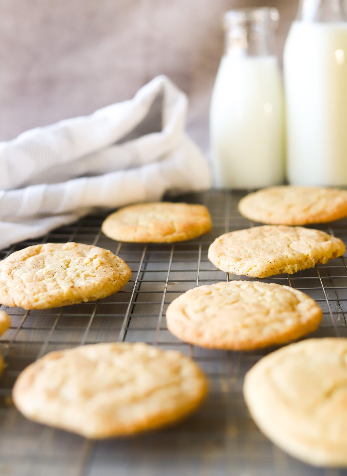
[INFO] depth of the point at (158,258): 48.8 centimeters
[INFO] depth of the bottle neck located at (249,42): 56.0 centimeters
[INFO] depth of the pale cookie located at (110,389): 35.9 centimeters
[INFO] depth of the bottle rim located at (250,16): 54.4 centimeters
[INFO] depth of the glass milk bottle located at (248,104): 57.0 centimeters
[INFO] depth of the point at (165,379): 36.3 centimeters
